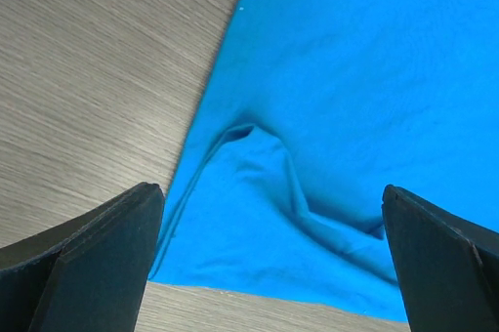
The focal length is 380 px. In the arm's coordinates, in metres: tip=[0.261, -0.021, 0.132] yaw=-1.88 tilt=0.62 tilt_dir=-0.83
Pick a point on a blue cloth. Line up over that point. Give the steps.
Blue cloth: at (397, 53)
Spot straight below the gripper: (213, 114)
Error right in the image ≈ 0.139 m
Error up in the image ≈ 0.036 m
Image right, in the arm's axes = (cos(yaw), sin(yaw)) = (cos(-1.88), sin(-1.88)) = (-0.304, -0.953)
Image up, in the arm's axes = (-sin(yaw), cos(yaw)) = (0.953, -0.304)
Move = error right × image right + error up × image up = 0.139 × (-0.304, -0.953) + 0.036 × (0.953, -0.304) = (-0.008, -0.143) m
Target = tip + move = (0.261, -0.021) + (-0.008, -0.143) = (0.253, -0.164) m
Distance to move = √((-0.008)² + (-0.143)²) = 0.143 m
Lined up before moving (within 0.02 m)? 0.143 ≥ 0.02, so no
